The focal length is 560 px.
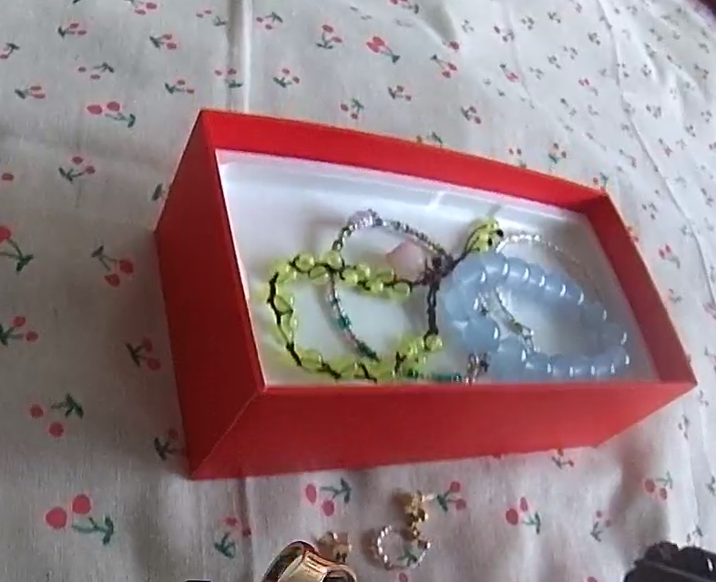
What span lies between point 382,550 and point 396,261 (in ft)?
0.302

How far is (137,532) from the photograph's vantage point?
0.550 ft

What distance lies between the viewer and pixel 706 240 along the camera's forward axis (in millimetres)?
419

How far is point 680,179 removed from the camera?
0.457 meters

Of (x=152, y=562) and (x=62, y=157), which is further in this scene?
(x=62, y=157)

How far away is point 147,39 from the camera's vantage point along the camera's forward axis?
27.3 cm

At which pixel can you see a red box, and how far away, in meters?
[417,423], 0.190 meters

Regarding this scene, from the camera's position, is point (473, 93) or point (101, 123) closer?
point (101, 123)

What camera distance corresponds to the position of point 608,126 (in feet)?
1.459

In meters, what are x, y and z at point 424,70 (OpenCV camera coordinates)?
(0.037, -0.118, 0.343)

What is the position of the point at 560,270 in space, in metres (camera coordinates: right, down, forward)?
(0.082, -0.010, 0.265)

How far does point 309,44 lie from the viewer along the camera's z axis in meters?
0.319

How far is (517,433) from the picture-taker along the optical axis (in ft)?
0.730

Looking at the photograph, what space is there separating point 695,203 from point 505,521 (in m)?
0.331

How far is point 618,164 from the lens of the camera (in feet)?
1.320

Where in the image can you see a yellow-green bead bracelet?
(336, 312)

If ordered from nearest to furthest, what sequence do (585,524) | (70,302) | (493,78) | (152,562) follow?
(152,562)
(70,302)
(585,524)
(493,78)

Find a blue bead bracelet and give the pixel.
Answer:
(536, 322)

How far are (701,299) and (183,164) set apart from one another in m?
0.319

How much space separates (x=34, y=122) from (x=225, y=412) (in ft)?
0.465
